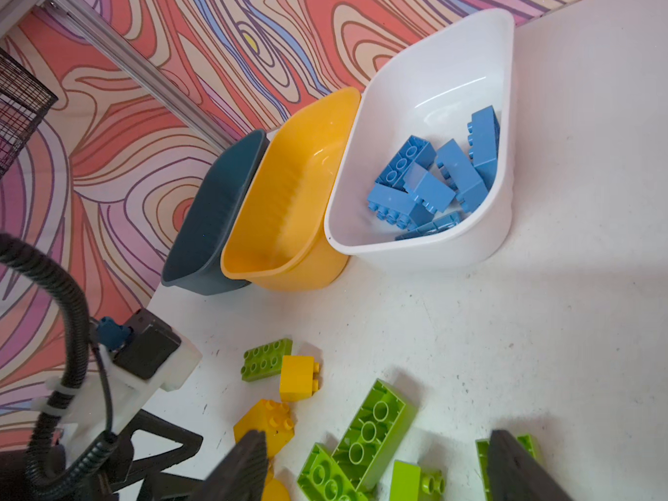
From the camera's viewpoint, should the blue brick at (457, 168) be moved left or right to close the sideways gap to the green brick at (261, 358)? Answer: left
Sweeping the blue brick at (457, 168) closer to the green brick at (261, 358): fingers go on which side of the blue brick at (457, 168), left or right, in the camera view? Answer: right
